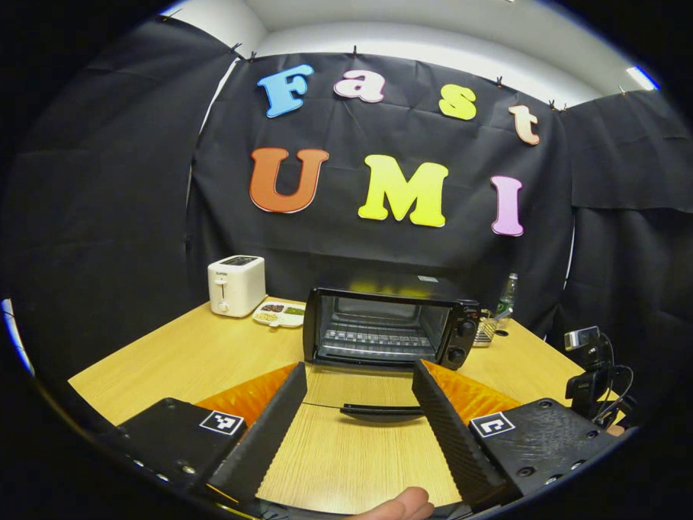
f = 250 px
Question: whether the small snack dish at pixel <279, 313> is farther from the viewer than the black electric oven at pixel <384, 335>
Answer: yep

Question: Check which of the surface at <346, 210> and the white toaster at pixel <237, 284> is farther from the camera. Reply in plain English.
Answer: Between the surface at <346, 210> and the white toaster at pixel <237, 284>, the object deeper in the scene is the surface at <346, 210>.

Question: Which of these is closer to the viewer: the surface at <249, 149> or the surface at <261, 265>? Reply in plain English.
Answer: Looking at the surface at <249, 149> and the surface at <261, 265>, the camera sits closer to the surface at <261, 265>.

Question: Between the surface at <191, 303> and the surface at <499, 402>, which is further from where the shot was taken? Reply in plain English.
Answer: Of the pair the surface at <499, 402> and the surface at <191, 303>, the one farther out is the surface at <191, 303>.

